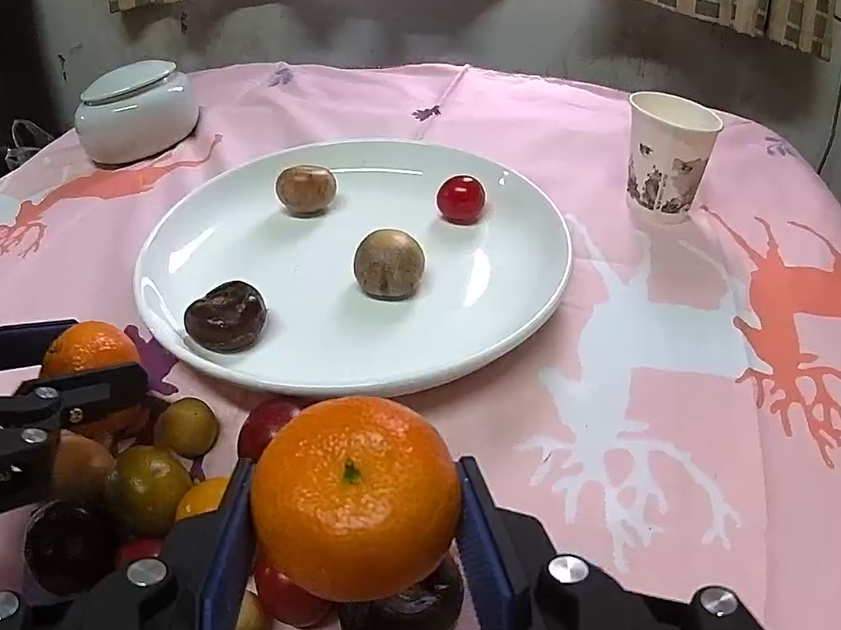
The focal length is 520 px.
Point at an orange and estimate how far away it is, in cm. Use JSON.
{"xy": [355, 496], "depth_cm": 9.3}
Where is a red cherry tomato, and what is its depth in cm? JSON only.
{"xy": [462, 193], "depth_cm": 32.7}
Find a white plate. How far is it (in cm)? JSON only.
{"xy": [496, 278], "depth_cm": 29.6}
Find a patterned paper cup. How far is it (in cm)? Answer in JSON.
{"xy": [675, 132], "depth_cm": 27.7}
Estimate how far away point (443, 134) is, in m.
0.438
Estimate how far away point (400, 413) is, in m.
0.108
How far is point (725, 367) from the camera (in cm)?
22.9
